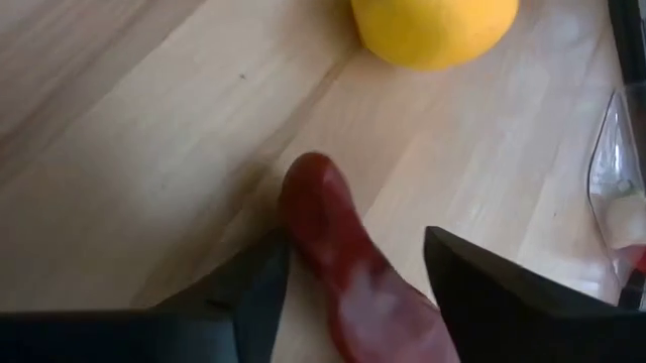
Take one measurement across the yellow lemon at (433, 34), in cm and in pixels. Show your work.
Real size: about 4.9 cm
Edge pixels: (360, 34), (503, 34)
Size in the image = 503 - 360 = 143 px
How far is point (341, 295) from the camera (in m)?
0.097
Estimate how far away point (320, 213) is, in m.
0.098
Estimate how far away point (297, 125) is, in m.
0.112
